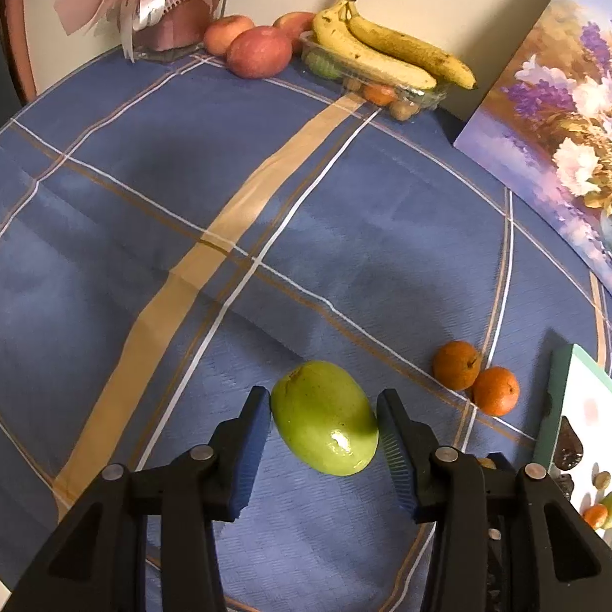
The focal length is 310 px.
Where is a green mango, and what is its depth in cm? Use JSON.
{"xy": [324, 418], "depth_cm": 10.3}
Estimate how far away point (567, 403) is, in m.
0.237
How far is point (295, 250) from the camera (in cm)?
21.3
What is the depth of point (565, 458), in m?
0.192
